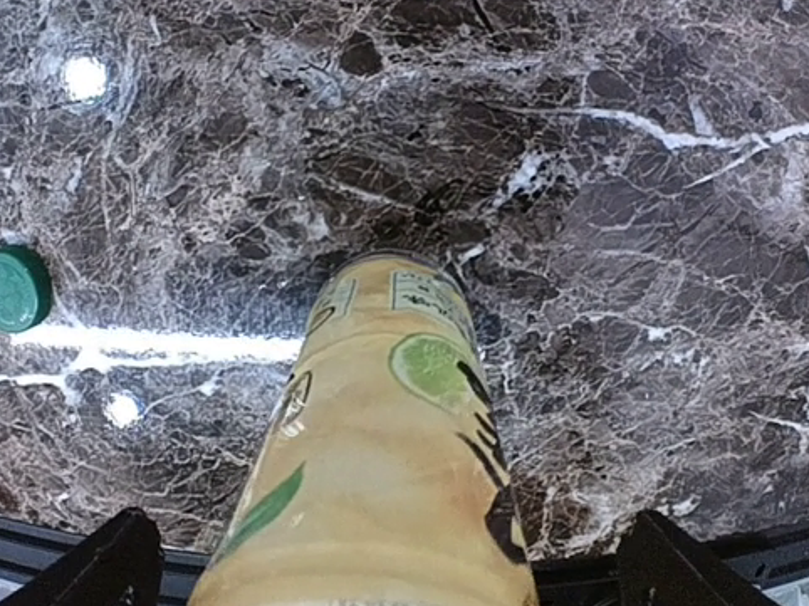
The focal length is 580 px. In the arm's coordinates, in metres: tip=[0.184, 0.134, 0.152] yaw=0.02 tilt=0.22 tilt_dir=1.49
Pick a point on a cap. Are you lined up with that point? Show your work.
Cap: pixel (12, 282)
Where the gripper would land: (385, 307)
Offset right in the image: about -0.166 m
Offset up in the image: about 0.014 m
Image right, in the arm's axes = (cos(yaw), sin(yaw)) = (cos(0.02), sin(0.02)) = (1.000, 0.020)
Image up, in the arm's axes = (-sin(yaw), cos(yaw)) = (-0.020, 1.000)
Move = offset right * image right + offset up * image up = -0.166 * (1.000, 0.020) + 0.014 * (-0.020, 1.000) = (-0.166, 0.011) m
Target = tip + move = (0.184, 0.134) + (-0.166, 0.011) = (0.018, 0.145) m
Length of the move = sqrt((-0.166)^2 + 0.011^2) = 0.166 m
Lined up (within 0.02 m)? 0.166 >= 0.02, so no
